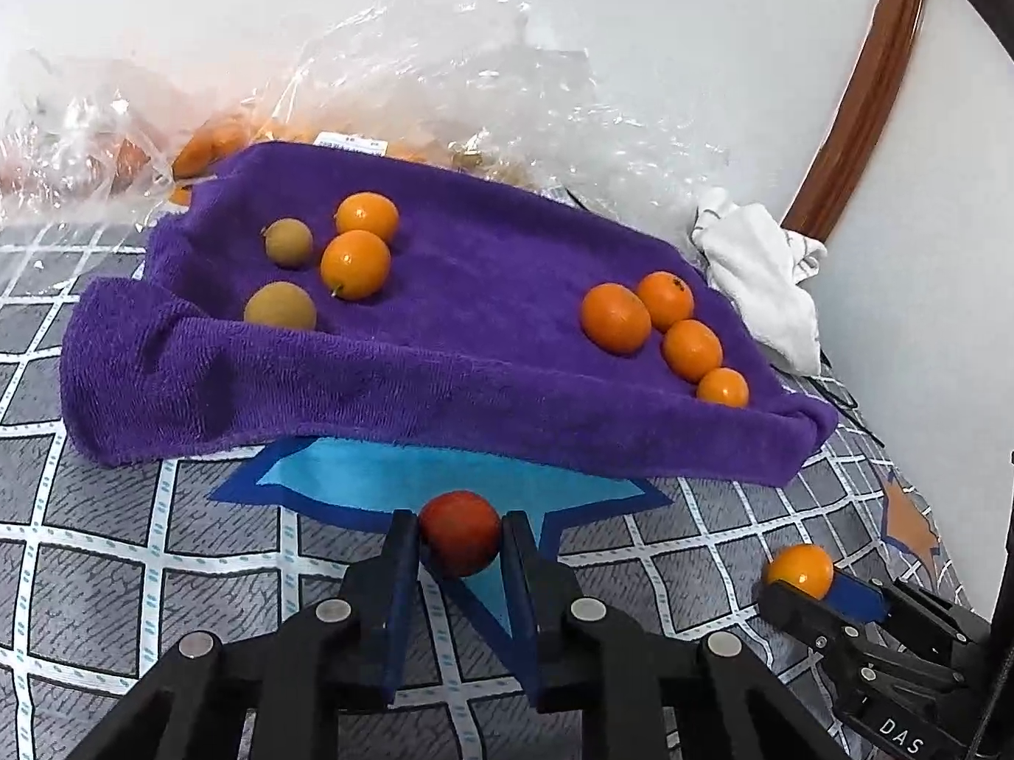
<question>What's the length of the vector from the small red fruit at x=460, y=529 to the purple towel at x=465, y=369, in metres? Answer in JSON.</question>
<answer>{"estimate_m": 0.054}</answer>
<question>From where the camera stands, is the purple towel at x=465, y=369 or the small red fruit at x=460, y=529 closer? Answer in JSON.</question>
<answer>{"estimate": "small red fruit"}</answer>
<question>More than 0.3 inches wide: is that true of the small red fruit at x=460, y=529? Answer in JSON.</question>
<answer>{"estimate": true}</answer>
